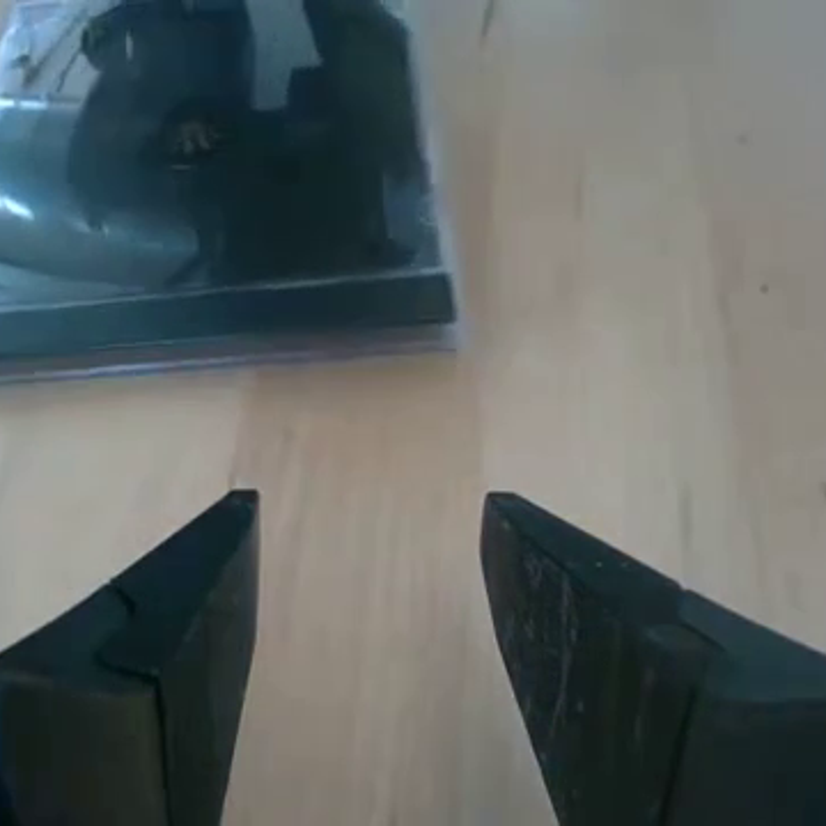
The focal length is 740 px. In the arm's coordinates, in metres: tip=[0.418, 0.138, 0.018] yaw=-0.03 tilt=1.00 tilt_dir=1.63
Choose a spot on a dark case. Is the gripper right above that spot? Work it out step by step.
Dark case: at (186, 207)
Spot straight below the gripper: (390, 598)
Error right in the picture ≈ -0.040 m
Error up in the picture ≈ 0.087 m
Picture right, in the arm's axes = (cos(yaw), sin(yaw)) = (cos(-0.03), sin(-0.03)) = (1.000, -0.030)
Picture up, in the arm's axes = (-sin(yaw), cos(yaw)) = (0.030, 1.000)
Move = error right × picture right + error up × picture up = -0.040 × (1.000, -0.030) + 0.087 × (0.030, 1.000) = (-0.037, 0.088) m
Goal = tip + move = (0.418, 0.138) + (-0.037, 0.088) = (0.381, 0.226) m
Distance to move = √((-0.037)² + 0.088²) = 0.095 m
Lined up (within 0.02 m)? 0.095 ≥ 0.02, so no
